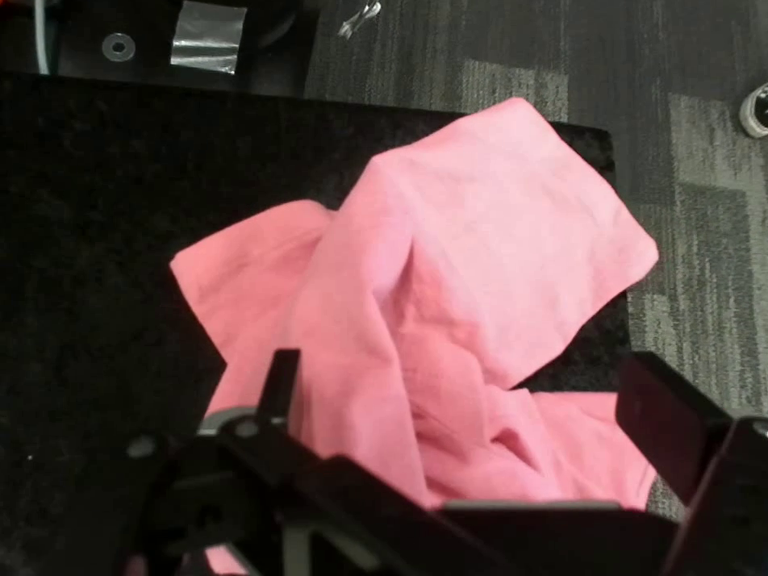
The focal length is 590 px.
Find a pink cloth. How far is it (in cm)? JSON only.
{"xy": [453, 294], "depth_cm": 23.1}
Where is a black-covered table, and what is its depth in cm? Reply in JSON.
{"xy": [33, 278], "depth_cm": 23.8}
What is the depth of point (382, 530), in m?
0.081
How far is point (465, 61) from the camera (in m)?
1.332
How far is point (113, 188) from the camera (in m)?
0.251
